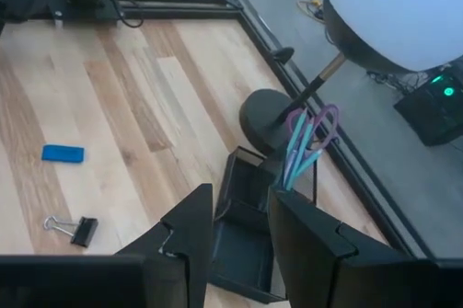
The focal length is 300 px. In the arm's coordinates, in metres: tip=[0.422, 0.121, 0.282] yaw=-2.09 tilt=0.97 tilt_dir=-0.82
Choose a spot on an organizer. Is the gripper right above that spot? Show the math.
Organizer: at (244, 239)
Where the gripper would land: (119, 285)
Error right in the picture ≈ 0.168 m
Error up in the picture ≈ 0.069 m
Picture right, in the arm's axes = (cos(yaw), sin(yaw)) = (cos(-2.09), sin(-2.09)) = (-0.496, -0.868)
Picture up, in the arm's axes = (-sin(yaw), cos(yaw)) = (0.868, -0.496)
Move = error right × picture right + error up × picture up = 0.168 × (-0.496, -0.868) + 0.069 × (0.868, -0.496) = (-0.023, -0.180) m
Target = tip + move = (0.422, 0.121) + (-0.023, -0.180) = (0.399, -0.059) m
Length of the move = √((-0.023)² + (-0.180)²) = 0.181 m
Lined up (within 0.02 m)? 0.181 ≥ 0.02, so no
